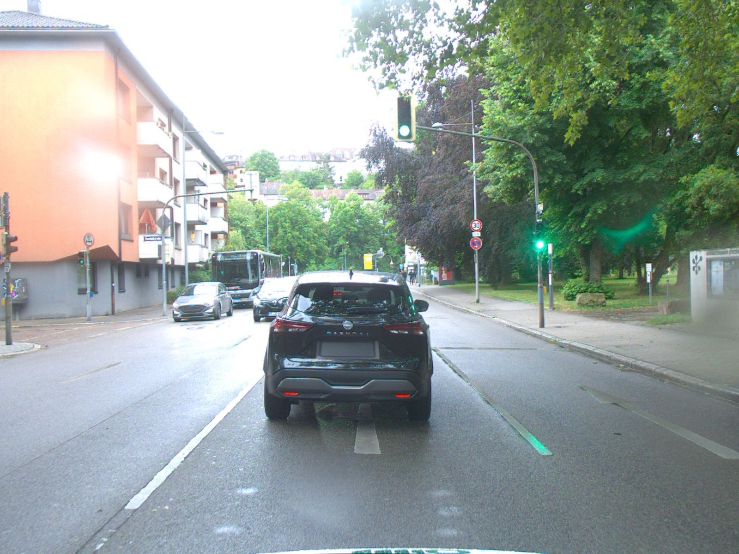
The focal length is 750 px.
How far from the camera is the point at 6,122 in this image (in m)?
32.2

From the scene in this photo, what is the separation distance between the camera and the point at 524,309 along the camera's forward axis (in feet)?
101

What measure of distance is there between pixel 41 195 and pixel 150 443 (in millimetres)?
28469

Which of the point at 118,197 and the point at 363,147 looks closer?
the point at 118,197

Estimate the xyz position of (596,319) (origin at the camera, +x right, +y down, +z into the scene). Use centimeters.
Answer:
(750, 134, 2462)

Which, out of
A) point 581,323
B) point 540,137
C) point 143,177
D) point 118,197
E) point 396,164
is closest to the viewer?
point 581,323

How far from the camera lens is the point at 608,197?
3198 cm

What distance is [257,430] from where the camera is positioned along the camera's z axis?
24.7ft

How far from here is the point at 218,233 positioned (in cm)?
6877

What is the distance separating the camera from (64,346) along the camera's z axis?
66.0 ft

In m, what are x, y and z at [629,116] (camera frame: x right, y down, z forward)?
(11.00, -6.50, 31.48)

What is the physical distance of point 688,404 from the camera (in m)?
9.42

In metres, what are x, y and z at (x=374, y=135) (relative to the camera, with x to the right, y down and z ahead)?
(0.39, -11.31, 62.27)

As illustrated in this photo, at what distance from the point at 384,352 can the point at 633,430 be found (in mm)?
2721

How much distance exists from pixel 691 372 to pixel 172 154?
3553 centimetres

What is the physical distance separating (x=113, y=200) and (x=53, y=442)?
2761 centimetres

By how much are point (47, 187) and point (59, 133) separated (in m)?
2.32

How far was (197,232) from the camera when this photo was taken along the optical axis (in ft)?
177

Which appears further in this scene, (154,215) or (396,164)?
(396,164)

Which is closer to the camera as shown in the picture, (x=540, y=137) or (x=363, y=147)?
(x=540, y=137)

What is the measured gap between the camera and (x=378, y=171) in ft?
207

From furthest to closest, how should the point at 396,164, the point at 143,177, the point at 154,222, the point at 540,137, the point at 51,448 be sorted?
1. the point at 396,164
2. the point at 143,177
3. the point at 154,222
4. the point at 540,137
5. the point at 51,448

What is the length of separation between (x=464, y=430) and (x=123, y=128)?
31.6 metres
